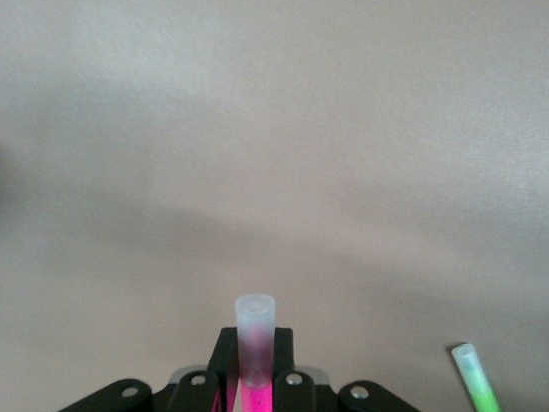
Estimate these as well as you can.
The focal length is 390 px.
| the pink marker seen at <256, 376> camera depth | 14.6 cm |
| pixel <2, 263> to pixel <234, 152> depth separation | 4.5 cm |
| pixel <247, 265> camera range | 29.2 cm |
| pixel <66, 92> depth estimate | 28.7 cm |
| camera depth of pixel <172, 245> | 29.8 cm |
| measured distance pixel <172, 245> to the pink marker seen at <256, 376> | 17.1 cm |
